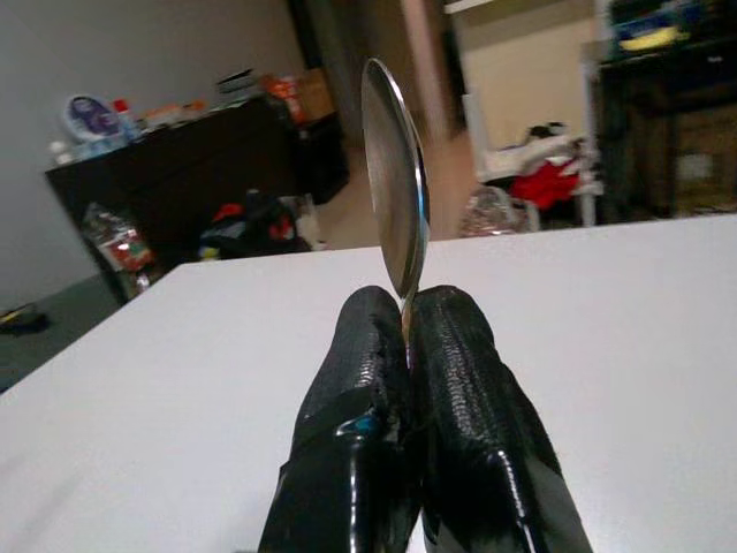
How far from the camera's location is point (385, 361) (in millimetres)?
69

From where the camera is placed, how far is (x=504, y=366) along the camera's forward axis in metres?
0.070

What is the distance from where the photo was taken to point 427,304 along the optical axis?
83mm

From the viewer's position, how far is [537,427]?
0.063 m

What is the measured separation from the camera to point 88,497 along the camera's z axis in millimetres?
312

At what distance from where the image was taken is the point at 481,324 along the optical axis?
3.03 inches

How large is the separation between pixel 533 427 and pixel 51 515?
36.3 centimetres

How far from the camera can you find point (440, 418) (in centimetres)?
6.4

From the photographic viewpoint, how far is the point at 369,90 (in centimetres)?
10.7

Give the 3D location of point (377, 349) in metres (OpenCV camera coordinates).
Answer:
(0.002, 0.012, 0.071)

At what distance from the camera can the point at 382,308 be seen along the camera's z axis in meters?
0.082

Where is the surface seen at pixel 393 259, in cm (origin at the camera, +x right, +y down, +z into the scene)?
(0.6, -0.3, 10.7)

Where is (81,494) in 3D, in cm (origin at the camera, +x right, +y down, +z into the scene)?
(-19.3, 15.1, 31.5)
